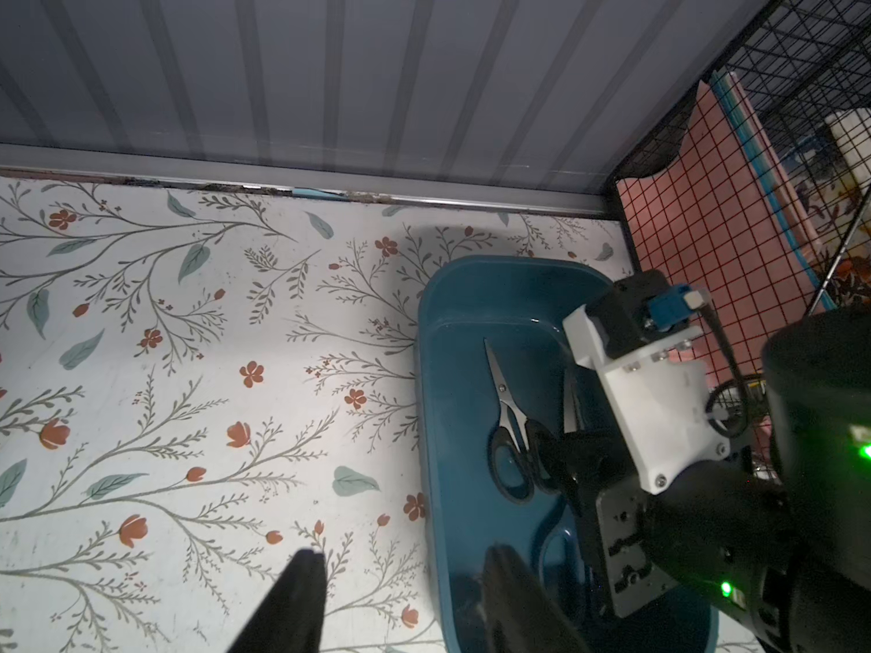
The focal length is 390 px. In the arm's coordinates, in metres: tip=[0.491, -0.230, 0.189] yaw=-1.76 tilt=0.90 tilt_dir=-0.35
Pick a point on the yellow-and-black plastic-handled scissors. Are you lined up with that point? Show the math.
Yellow-and-black plastic-handled scissors: at (510, 439)
Where the gripper would land if it went straight down: (346, 543)
Offset right in the picture ≈ 0.117 m
Offset up in the picture ≈ 0.064 m
Picture right, in the arm's axes = (cos(yaw), sin(yaw)) = (cos(-1.76), sin(-1.76)) = (-0.188, -0.982)
Picture up, in the arm's axes = (-sin(yaw), cos(yaw)) = (0.982, -0.188)
Move = offset right × picture right + offset up × picture up = 0.117 × (-0.188, -0.982) + 0.064 × (0.982, -0.188) = (0.041, -0.127) m
Target = tip + move = (0.491, -0.230) + (0.041, -0.127) = (0.532, -0.357) m
Distance to move = √(0.041² + (-0.127)²) = 0.133 m
Lined up (within 0.02 m)? 0.133 ≥ 0.02, so no
